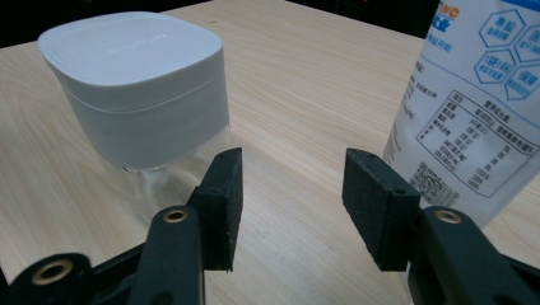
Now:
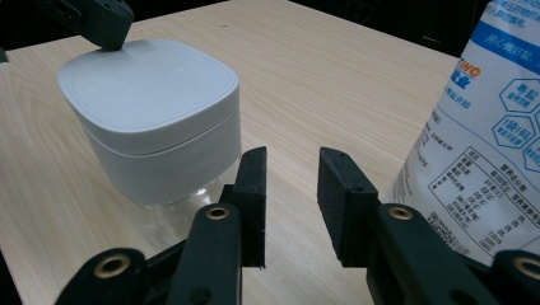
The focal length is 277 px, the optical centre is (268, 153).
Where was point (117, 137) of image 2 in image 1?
[97, 92]
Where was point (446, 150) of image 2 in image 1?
[431, 98]
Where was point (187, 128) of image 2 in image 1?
[170, 85]
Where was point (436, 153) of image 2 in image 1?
[421, 102]
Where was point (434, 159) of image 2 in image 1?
[420, 109]
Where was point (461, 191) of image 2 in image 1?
[448, 135]
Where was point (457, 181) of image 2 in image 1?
[444, 126]
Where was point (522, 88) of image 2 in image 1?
[501, 21]
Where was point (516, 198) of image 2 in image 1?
[500, 130]
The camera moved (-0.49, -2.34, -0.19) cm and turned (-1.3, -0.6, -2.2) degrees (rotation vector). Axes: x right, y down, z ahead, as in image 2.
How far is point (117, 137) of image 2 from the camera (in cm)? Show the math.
Match in image 1: (97, 92)
Lens distortion: small
Corrected for the turn = (97, 92) rotated by (1.3, 0.6, 2.2) degrees = (103, 79)
Shift in y = 79 - 137 = -58 px
Pixels from centre = 79 - 153 = -74 px
Depth = (focal length * move down - pixels from centre * move ahead) / shift = (277 * (-2.34) - (-74) * (-0.19)) / (-58) = (-648.18 - 14.06) / (-58) = -662.24 / (-58) = 11.4 cm
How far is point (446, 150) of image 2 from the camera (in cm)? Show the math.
Match in image 1: (431, 98)
Lens distortion: small
Corrected for the turn = (431, 98) rotated by (1.3, 0.6, 2.2) degrees = (438, 98)
Shift in y = 98 - 150 = -52 px
Pixels from centre = 98 - 153 = -55 px
Depth = (focal length * move down - pixels from centre * move ahead) / shift = (277 * (-2.34) - (-55) * (-0.19)) / (-52) = (-648.18 - 10.45) / (-52) = -658.63 / (-52) = 12.7 cm
